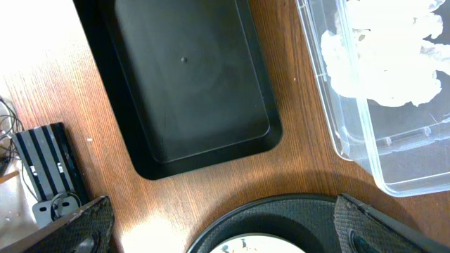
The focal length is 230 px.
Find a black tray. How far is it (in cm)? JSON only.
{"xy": [176, 48], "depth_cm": 29.5}
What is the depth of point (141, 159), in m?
0.30
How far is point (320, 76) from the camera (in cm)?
28.7
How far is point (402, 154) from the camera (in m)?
0.27
